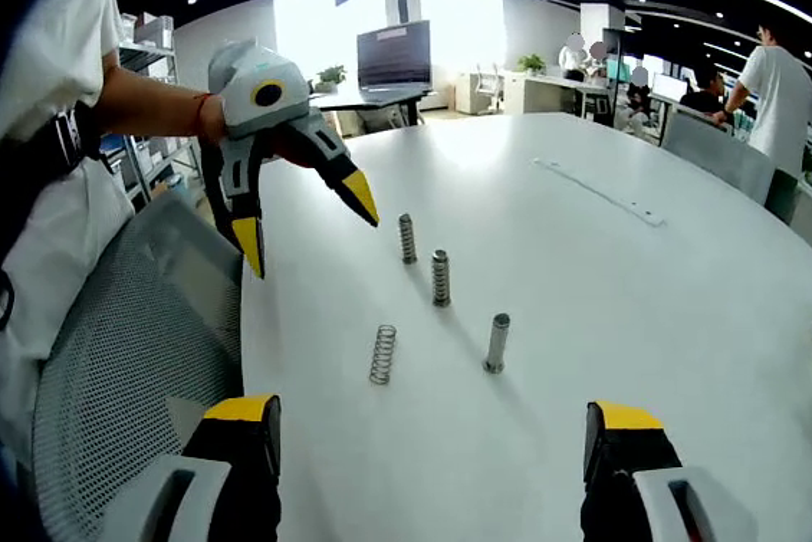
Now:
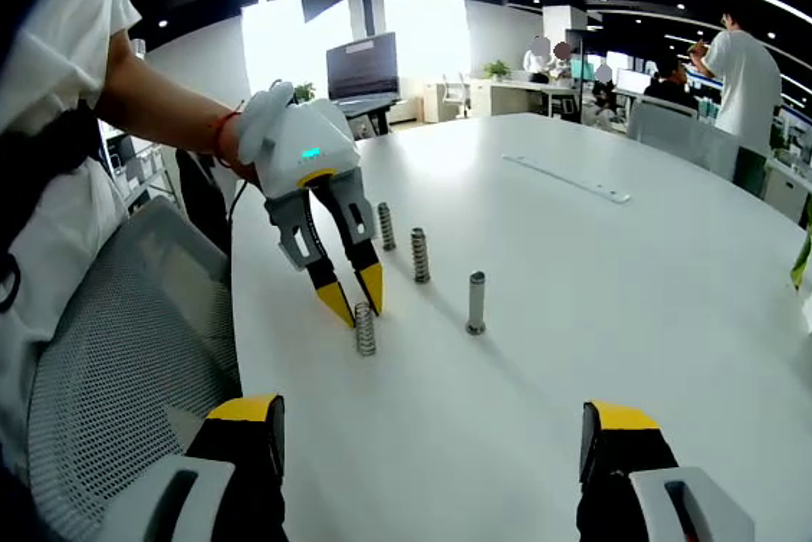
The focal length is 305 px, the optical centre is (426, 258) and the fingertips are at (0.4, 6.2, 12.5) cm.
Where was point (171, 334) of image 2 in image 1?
[177, 337]
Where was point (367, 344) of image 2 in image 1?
[381, 372]
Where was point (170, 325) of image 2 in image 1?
[176, 328]
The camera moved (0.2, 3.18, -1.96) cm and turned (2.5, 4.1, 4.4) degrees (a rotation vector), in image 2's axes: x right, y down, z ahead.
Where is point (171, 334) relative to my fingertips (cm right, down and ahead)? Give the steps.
In image 1: (177, 337)
Lens distortion: too large to triangulate
Depth by eye ≈ 20.9 cm
Right of the camera ≈ -24.3 cm
Down from the camera ≈ 7.3 cm
From the fingertips = (right, down, depth) - fingertips = (-24.3, 7.3, 20.9) - (0.4, 6.2, 12.5) = (-24.7, 1.1, 8.4) cm
Between the fingers? no
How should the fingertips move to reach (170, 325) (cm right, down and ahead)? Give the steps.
In image 1: (176, 328)
Lens distortion: too large to triangulate
Depth by eye ≈ 21.4 cm
Right of the camera ≈ -25.0 cm
Down from the camera ≈ 6.6 cm
From the fingertips = (right, down, depth) - fingertips = (-25.0, 6.6, 21.4) - (0.4, 6.2, 12.5) = (-25.4, 0.4, 8.9) cm
Between the fingers? no
